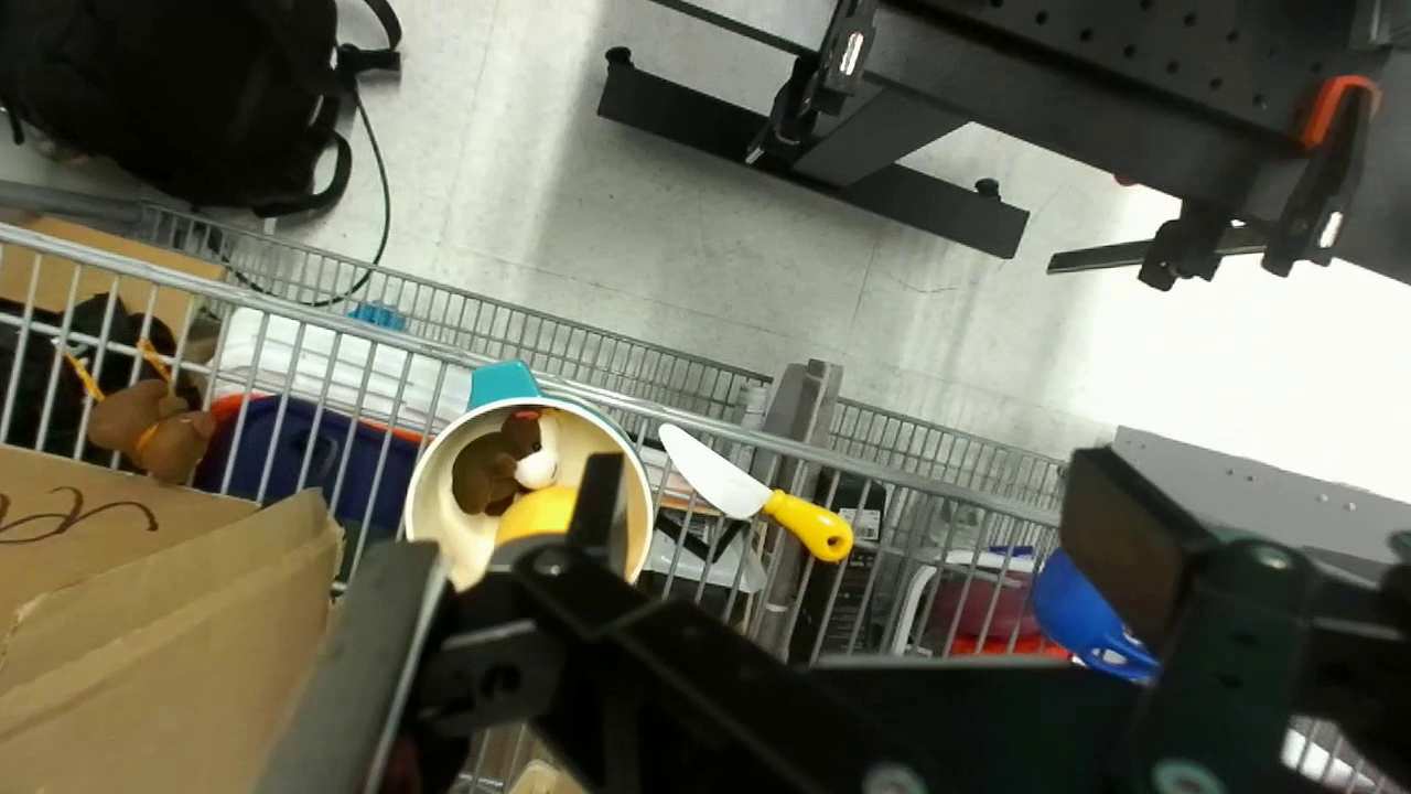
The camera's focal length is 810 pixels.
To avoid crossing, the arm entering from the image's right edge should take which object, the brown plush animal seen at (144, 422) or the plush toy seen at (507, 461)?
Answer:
The plush toy.
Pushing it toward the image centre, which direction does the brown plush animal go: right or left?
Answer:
Right.
